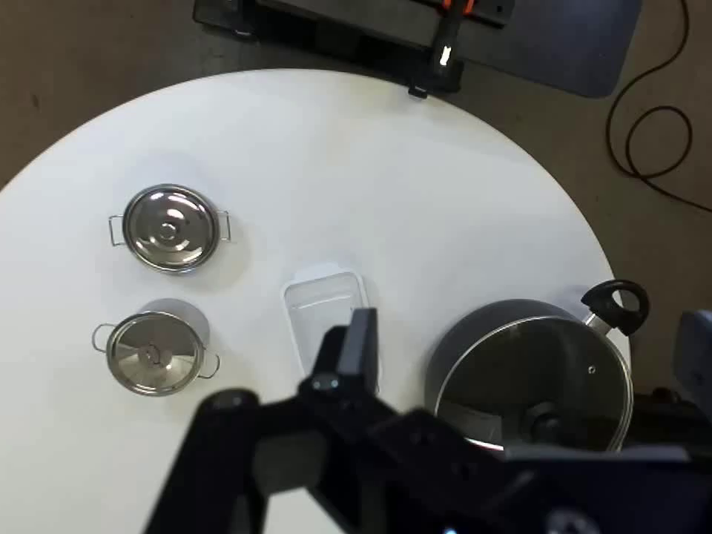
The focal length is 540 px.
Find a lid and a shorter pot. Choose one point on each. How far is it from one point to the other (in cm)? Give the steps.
Lid: pixel (169, 225), depth ≈ 55.6 cm
Shorter pot: pixel (528, 380), depth ≈ 63.0 cm
Gap in the image plane ≈ 41.9 cm
Depth gap = 63.0 - 55.6 = 7.4 cm
Straight-line distance = √(gap in the image plane² + depth gap²) = √(41.9² + 7.4²) = 42.5 cm
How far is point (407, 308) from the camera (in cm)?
66.1
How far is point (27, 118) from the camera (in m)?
1.338
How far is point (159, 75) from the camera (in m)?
1.360
